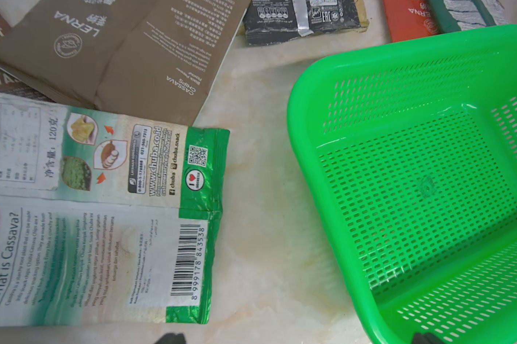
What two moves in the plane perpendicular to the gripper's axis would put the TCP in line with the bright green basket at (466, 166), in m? right by 0.243 m / down by 0.026 m
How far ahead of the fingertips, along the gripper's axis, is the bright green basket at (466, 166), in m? about 0.257 m
